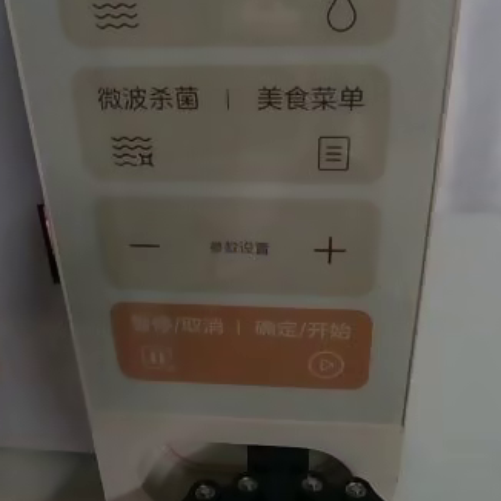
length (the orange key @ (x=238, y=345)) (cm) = 5.8
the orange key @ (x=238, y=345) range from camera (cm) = 13.7
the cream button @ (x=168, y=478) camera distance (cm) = 16.1
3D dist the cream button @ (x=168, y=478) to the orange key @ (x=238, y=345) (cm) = 5.2
